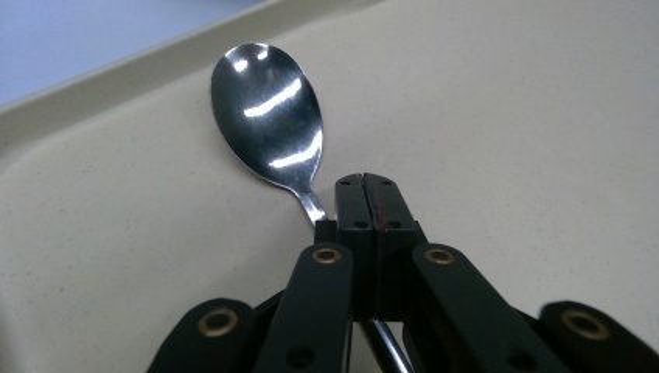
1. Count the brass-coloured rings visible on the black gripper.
There are four brass-coloured rings.
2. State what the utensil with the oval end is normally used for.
Eating, scooping or stirring food
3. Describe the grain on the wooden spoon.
The spoon is shiny metal, not wood.
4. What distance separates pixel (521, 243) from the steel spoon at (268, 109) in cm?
9.9
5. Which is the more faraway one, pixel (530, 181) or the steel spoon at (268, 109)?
pixel (530, 181)
